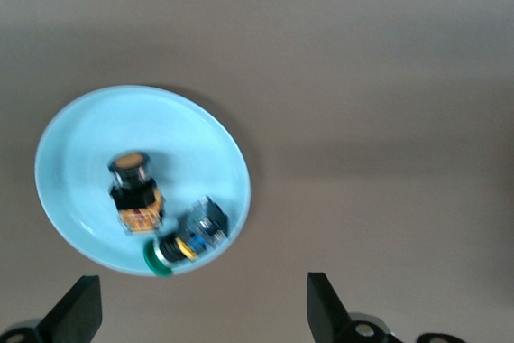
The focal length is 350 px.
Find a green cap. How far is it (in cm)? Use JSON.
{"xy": [156, 265], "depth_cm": 32.1}
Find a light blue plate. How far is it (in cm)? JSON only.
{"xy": [198, 162], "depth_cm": 31.3}
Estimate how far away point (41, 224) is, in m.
0.344
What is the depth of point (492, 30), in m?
0.269
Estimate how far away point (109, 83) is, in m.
0.289
